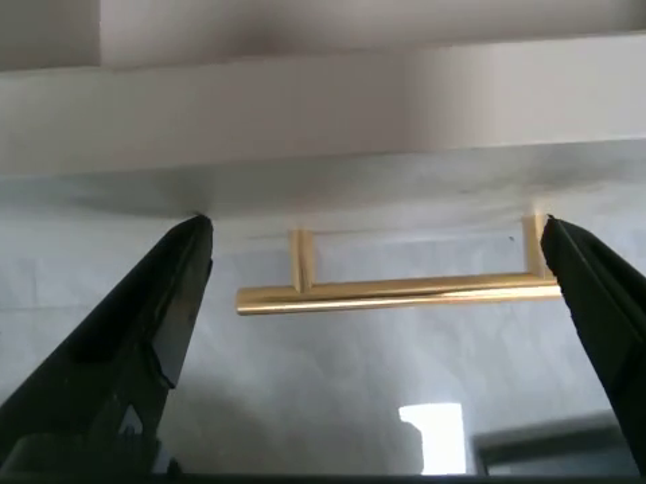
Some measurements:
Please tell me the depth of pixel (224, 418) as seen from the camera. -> around 24.1 in
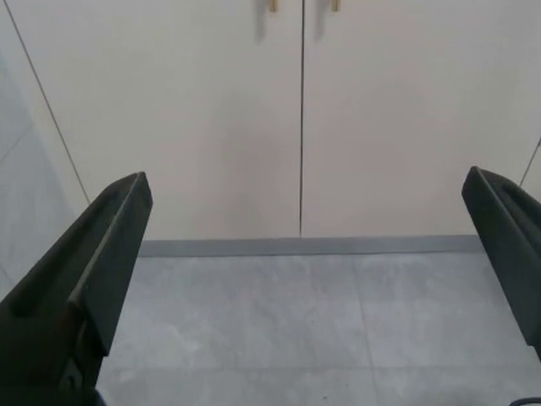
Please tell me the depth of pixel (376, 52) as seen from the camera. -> around 24.0 in
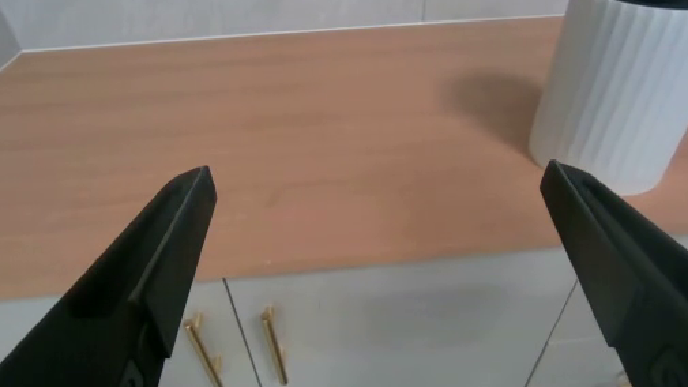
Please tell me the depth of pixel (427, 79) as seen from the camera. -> around 27.4 in
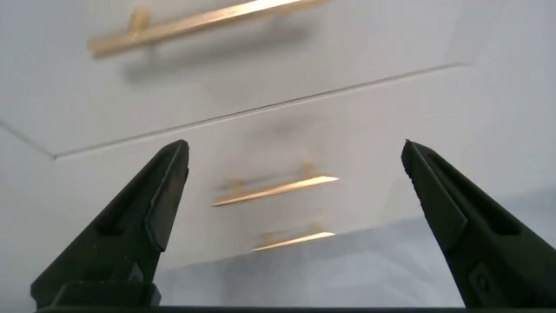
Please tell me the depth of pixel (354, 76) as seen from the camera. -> around 9.6 in
